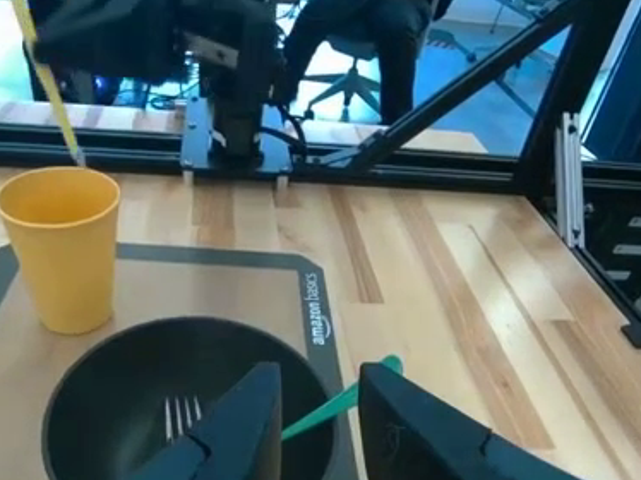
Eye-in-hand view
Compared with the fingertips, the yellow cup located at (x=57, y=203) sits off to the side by 6.8 inches to the left.
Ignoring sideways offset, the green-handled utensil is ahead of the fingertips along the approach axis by 6.5 inches.
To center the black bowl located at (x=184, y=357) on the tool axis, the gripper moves 2.7 inches to the left and 4.1 inches down.
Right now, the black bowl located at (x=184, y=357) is 10.1 inches from the gripper tips.
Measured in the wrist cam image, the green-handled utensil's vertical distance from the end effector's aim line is 3.9 inches down.
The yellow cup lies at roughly 16.3 inches from the camera.
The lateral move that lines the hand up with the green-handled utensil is 1.1 inches to the right.
